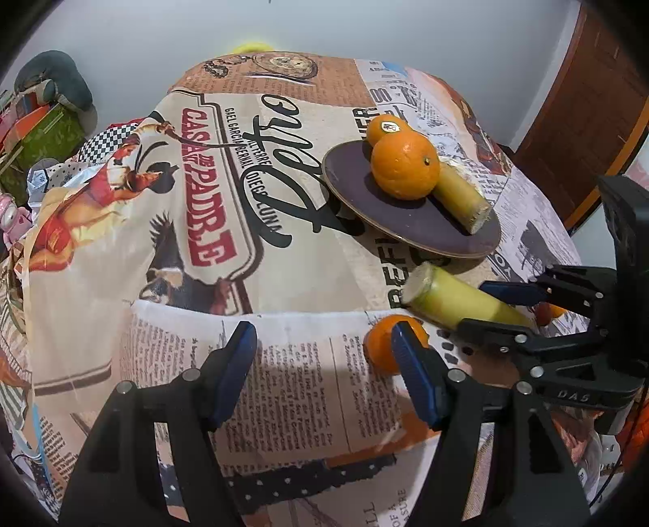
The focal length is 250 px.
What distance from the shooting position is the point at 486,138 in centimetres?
37.9

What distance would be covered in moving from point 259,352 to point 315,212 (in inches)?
4.72

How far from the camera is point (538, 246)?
23.8cm

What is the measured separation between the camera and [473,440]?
44 mm

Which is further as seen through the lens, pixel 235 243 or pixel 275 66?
pixel 275 66

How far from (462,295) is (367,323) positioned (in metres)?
0.069

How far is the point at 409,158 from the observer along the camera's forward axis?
18.6cm

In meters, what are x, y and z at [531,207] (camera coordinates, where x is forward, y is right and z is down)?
(0.277, 0.314, -0.082)

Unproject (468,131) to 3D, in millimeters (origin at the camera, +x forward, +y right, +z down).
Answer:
(348, 255, -231)

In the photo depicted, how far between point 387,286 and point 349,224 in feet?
0.203

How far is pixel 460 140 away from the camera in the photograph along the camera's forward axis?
0.327 metres

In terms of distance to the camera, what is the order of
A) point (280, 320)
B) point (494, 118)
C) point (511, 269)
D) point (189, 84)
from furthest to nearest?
1. point (494, 118)
2. point (189, 84)
3. point (511, 269)
4. point (280, 320)

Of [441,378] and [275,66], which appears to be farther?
[275,66]

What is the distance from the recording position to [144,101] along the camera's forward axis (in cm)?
80.4

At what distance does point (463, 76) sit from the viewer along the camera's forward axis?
3.434ft

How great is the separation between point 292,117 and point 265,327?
0.285m

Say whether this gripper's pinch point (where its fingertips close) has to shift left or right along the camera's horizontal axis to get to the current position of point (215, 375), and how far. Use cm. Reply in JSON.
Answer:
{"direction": "left", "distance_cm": 3.8}

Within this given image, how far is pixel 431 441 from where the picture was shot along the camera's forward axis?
0.117 m

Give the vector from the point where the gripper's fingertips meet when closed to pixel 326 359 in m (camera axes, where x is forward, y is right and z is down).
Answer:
(0.016, 0.001, 0.026)

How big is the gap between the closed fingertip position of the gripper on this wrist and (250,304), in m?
0.059

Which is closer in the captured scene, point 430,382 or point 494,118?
point 430,382

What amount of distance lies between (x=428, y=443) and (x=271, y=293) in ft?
0.482

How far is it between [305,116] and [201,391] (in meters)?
0.347

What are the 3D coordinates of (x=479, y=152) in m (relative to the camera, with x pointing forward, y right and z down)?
(0.325, 0.253, -0.179)

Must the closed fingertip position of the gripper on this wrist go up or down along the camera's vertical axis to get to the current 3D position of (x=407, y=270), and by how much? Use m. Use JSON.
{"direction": "up", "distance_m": 0.028}

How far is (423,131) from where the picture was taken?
0.332 metres

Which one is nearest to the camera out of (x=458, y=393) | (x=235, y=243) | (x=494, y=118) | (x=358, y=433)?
(x=458, y=393)
